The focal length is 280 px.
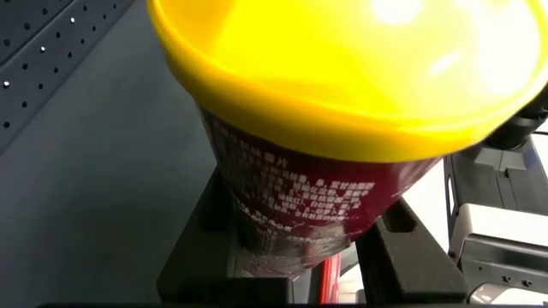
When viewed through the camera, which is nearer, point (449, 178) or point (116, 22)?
point (116, 22)

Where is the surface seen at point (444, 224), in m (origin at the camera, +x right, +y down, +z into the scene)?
(0.269, 0.100, 0.439)

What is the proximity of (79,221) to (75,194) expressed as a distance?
0.024 m

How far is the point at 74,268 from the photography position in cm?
19.9

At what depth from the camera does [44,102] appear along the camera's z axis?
0.273 m

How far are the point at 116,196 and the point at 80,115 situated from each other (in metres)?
0.101

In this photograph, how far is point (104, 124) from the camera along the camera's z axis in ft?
0.860

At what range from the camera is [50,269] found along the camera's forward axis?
198 millimetres

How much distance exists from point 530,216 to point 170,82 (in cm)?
52.8

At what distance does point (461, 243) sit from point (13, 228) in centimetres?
51.3

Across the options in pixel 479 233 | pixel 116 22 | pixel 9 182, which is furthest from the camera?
pixel 479 233

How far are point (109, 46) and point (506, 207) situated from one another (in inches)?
23.10

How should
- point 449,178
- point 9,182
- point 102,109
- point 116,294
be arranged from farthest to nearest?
point 449,178, point 102,109, point 9,182, point 116,294

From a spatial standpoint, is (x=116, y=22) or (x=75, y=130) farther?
(x=116, y=22)

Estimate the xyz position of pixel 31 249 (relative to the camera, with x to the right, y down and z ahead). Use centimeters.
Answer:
(-17.8, 6.5, 20.4)

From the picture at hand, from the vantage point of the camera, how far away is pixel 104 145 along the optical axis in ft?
0.823

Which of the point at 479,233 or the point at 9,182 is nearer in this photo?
the point at 9,182

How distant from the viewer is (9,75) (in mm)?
243

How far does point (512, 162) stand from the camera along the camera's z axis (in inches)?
17.87

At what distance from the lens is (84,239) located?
0.686 ft

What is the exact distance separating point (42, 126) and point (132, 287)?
177 mm

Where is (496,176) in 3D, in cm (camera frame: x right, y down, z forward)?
(35.7, 2.5, 44.8)

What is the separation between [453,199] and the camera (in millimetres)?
446
